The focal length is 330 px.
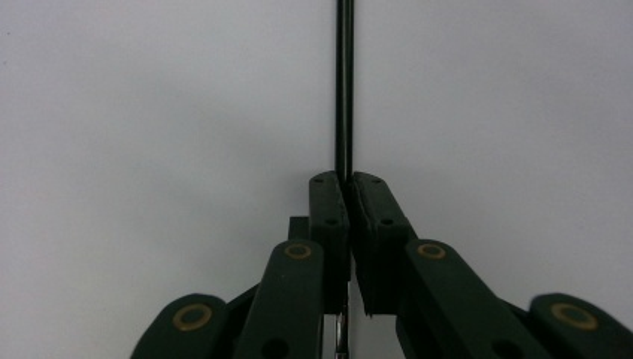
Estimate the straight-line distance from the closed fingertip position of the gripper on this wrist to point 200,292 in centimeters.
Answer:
5.9

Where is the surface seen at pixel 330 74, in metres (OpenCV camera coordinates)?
(0.005, -0.035, 0.110)

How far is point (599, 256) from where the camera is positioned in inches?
4.34

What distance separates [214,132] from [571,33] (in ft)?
0.408

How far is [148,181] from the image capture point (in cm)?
11.2

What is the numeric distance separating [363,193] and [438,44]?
6.2 centimetres

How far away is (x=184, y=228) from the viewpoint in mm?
112

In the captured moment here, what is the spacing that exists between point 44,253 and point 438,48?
0.154m

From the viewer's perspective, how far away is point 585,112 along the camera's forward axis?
10.8 centimetres

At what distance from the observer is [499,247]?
11.1 centimetres

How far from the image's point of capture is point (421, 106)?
109 mm

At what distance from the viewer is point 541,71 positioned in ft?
0.355

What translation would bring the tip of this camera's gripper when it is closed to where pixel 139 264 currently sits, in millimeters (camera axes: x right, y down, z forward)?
(-71, 23, 1)

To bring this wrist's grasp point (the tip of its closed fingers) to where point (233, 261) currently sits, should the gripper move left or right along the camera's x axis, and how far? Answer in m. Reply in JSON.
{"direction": "left", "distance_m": 0.037}

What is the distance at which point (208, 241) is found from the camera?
11.2cm

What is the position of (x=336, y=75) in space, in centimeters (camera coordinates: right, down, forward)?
(0.7, -3.5, 10.9)

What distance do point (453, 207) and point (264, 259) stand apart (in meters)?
0.067

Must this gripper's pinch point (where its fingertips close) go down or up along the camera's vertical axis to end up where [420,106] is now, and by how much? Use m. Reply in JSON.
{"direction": "up", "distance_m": 0.031}

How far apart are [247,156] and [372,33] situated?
0.194 ft

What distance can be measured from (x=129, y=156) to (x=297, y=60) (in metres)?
0.067

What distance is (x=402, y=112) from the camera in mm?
110

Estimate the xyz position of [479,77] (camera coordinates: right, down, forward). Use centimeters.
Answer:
(5.5, -3.4, 10.9)
